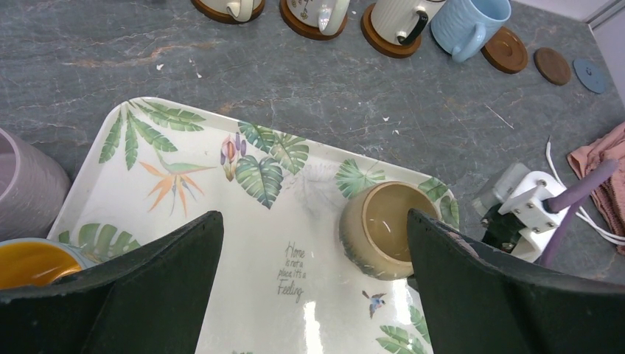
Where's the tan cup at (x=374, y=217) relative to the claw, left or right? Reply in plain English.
Horizontally, the tan cup at (x=374, y=217) is offset from the gripper to the right.

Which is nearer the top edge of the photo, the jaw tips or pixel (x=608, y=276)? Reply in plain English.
The jaw tips are closer to the top edge than pixel (x=608, y=276).

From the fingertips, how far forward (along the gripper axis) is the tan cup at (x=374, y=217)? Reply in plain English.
Ignoring sideways offset, the tan cup at (x=374, y=217) is ahead of the fingertips along the gripper's axis by 11.6 centimeters.

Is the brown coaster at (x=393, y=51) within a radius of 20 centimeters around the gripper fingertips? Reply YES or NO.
NO

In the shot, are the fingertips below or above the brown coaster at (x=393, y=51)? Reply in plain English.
The fingertips appear below the brown coaster at (x=393, y=51) in the shot.

